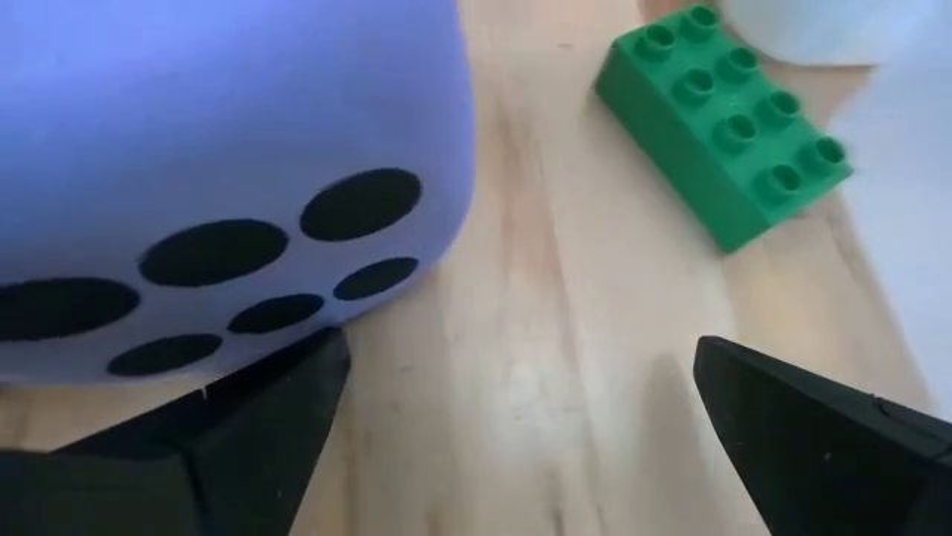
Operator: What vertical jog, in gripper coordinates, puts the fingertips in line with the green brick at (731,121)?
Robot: 1.9in up
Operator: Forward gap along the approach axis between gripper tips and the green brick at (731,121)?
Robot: Approx. 0.8in
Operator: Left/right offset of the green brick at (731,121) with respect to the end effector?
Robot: 1.9in right
